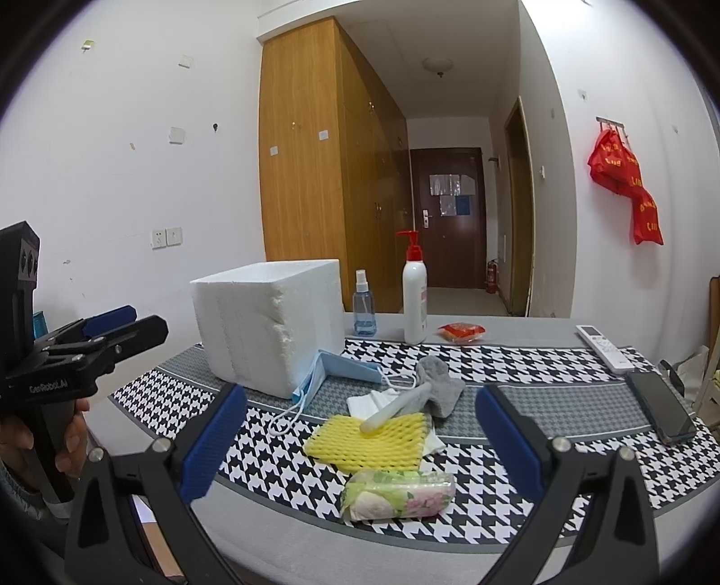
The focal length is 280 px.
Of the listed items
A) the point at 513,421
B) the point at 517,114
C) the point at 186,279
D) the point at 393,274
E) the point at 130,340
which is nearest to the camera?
the point at 513,421

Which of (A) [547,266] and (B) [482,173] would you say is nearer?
(A) [547,266]

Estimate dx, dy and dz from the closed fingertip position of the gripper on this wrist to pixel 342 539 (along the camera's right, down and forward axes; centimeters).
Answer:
(-1.5, 14.1, 2.4)

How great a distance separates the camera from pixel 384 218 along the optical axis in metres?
2.328

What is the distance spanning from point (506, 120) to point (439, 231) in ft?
6.197

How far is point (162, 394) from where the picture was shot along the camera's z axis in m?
0.345

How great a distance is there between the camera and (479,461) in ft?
0.711

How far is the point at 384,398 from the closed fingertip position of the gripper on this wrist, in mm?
210

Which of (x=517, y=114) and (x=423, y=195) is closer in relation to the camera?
(x=517, y=114)

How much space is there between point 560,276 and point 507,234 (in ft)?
5.488

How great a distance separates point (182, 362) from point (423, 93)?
3.478m

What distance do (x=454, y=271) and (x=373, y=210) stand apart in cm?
216.2

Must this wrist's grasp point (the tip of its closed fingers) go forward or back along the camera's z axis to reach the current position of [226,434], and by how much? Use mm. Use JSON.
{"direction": "back", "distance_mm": 47}

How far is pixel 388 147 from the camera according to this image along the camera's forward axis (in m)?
2.417

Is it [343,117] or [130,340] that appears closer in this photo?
[130,340]

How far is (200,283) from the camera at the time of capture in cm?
34.0

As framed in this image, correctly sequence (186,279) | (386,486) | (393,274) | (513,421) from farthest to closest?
(393,274), (186,279), (386,486), (513,421)

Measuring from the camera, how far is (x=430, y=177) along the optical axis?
3.512m

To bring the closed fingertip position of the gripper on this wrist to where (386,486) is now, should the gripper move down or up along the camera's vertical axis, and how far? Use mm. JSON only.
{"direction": "down", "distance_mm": 97}

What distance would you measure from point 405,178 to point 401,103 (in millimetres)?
1048

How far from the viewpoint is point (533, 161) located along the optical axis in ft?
5.020

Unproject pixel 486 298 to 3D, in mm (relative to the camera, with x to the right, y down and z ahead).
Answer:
(1617, -103, 3281)

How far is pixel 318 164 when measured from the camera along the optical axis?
4.789 feet

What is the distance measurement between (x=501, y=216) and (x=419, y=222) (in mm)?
1202

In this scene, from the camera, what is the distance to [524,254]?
240.9 cm

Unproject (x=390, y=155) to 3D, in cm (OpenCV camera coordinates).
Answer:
(31.5, -154.8, 251.4)

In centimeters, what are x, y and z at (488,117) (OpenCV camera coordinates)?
(182.6, -268.8, 292.6)
